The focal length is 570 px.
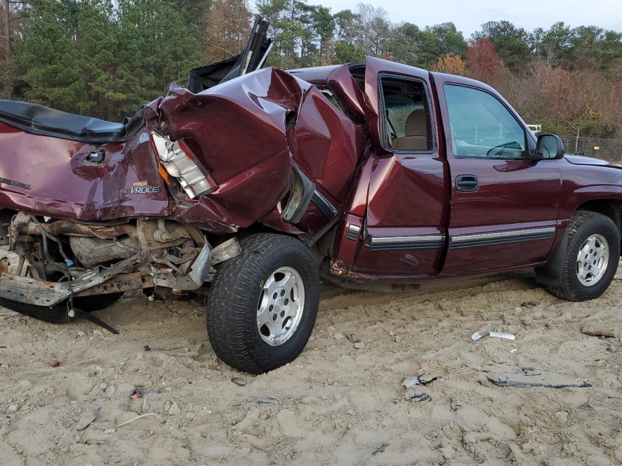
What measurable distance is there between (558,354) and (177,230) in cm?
273

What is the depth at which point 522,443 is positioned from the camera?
279cm

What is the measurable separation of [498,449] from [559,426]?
44cm

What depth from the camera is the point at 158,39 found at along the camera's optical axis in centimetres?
2857

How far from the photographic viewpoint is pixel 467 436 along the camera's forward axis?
2818 mm

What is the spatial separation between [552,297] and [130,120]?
4135 mm

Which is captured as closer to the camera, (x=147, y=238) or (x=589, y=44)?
(x=147, y=238)

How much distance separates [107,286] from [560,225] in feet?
12.3

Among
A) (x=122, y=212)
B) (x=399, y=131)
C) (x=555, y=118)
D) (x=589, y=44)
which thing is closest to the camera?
(x=122, y=212)

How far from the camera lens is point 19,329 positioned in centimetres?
390

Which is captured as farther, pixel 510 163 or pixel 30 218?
pixel 510 163

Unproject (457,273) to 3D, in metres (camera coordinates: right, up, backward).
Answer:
(1.15, -0.32, -4.47)

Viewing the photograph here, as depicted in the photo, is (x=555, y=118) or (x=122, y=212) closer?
(x=122, y=212)

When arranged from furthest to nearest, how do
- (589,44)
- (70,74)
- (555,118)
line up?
(589,44) > (555,118) > (70,74)

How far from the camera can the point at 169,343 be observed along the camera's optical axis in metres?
3.87

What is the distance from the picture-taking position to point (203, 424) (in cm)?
284

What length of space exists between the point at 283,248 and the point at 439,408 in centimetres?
126

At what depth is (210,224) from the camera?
3059 mm

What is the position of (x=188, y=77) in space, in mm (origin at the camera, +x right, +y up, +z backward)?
(-1034, 1319, -4754)

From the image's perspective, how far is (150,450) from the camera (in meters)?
2.59

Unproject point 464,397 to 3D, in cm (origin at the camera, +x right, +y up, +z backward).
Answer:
(88, -94, -325)

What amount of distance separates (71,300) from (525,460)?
268 cm

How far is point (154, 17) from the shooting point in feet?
93.0
